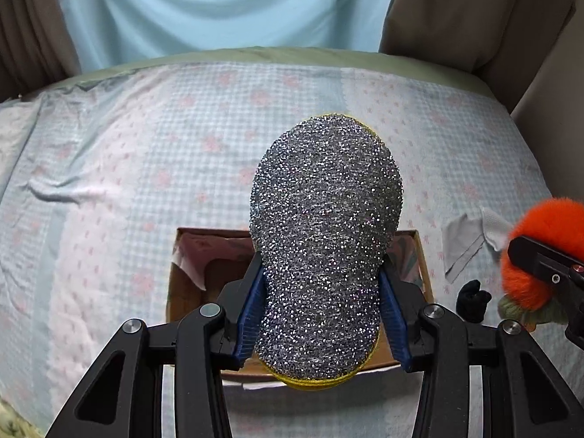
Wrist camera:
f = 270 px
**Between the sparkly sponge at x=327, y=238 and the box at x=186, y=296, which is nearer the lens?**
the sparkly sponge

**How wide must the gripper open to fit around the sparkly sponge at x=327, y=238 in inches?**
around 2.0 inches

